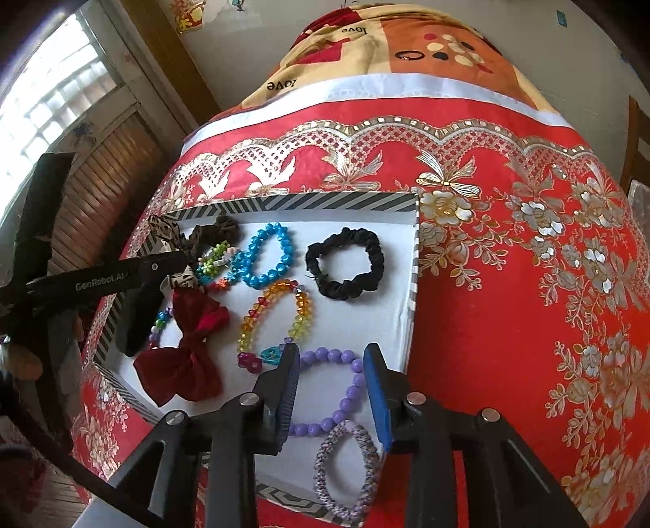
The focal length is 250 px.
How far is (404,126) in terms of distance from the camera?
0.799 ft

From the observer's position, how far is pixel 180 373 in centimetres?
17.4

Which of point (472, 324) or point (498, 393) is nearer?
point (498, 393)

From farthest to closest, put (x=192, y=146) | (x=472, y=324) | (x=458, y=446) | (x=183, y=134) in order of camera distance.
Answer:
(x=183, y=134), (x=192, y=146), (x=472, y=324), (x=458, y=446)

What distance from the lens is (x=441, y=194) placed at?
0.715 feet

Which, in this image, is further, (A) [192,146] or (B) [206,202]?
(A) [192,146]

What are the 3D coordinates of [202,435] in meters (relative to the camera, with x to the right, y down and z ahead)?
(-0.040, 0.047, 0.063)

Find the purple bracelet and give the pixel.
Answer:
[348, 401]

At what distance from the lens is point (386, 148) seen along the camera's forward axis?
0.818 ft

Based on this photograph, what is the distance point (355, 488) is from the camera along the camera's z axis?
121 mm

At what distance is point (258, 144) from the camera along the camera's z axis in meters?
0.309

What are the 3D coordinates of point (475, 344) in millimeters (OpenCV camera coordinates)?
(102, 39, 148)

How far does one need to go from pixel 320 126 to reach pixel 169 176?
340 millimetres

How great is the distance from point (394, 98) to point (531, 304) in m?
0.284

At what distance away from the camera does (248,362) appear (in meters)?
0.174

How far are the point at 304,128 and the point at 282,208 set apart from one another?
0.467 feet

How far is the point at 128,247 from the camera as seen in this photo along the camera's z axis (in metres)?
0.364

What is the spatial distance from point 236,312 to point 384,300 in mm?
127
